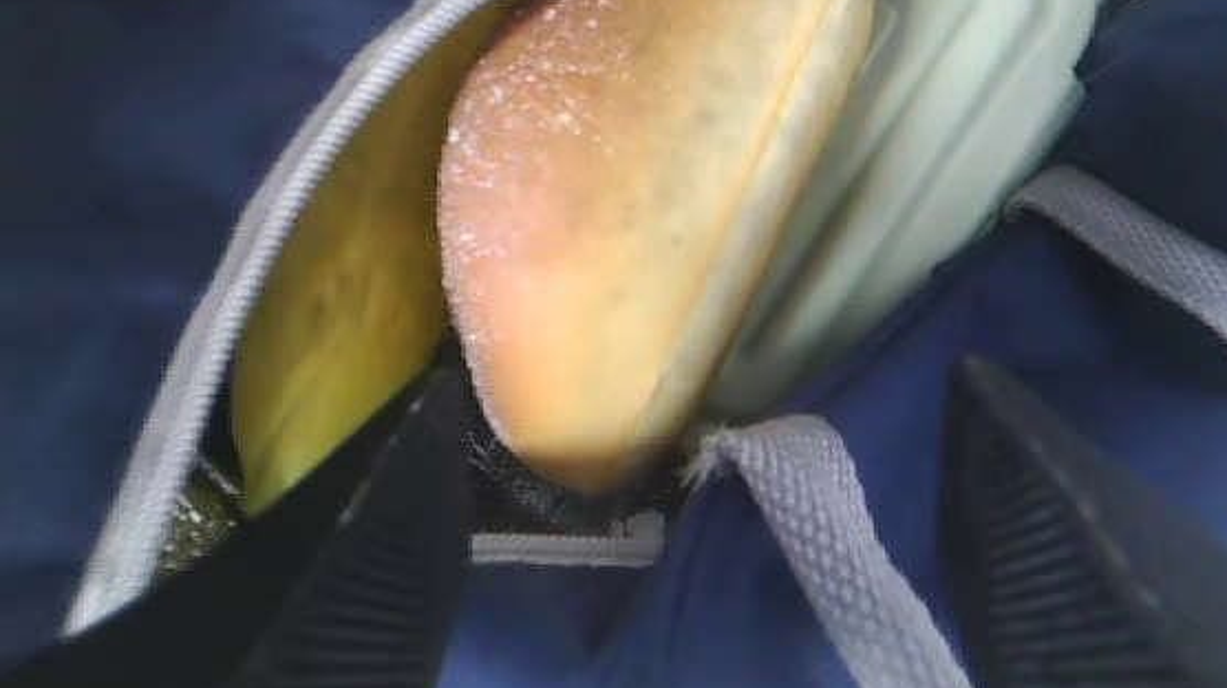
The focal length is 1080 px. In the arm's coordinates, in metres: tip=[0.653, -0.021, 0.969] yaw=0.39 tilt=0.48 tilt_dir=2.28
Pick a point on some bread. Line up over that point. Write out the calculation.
Bread: pixel (641, 126)
Spot straight below the gripper: (766, 359)
Gap right in the image: about -0.017 m
Gap up in the image: about 0.041 m
Image right, in the arm's axes = (cos(yaw), sin(yaw)) = (cos(0.39), sin(0.39)) = (0.925, 0.380)
Image up, in the arm's axes = (-sin(yaw), cos(yaw)) = (-0.380, 0.925)
Move = gap right * image right + gap up * image up = -0.017 * (0.925, 0.380) + 0.041 * (-0.380, 0.925) = (-0.031, 0.031) m
Target = tip + move = (0.653, -0.021) + (-0.031, 0.031) = (0.622, 0.010) m
Distance to move = sqrt((-0.031)^2 + 0.031^2) = 0.044 m
Lined up before moving (within 0.02 m)? 0.044 >= 0.02, so no
